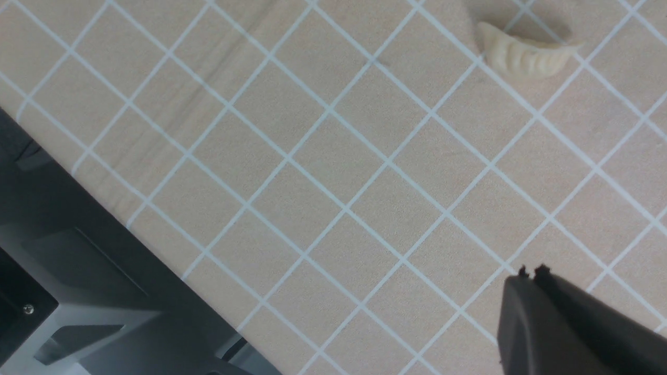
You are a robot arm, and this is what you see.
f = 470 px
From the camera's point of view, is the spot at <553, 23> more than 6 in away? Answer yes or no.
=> Yes.
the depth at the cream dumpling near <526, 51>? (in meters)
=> It's about 0.266 m away.
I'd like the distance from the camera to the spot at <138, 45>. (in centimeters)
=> I'd estimate 30.7 cm.
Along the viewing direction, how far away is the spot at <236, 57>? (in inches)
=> About 11.9 in.
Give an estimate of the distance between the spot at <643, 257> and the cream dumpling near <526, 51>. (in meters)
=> Just about 0.149 m.
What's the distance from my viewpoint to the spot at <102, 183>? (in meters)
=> Approximately 0.316 m.
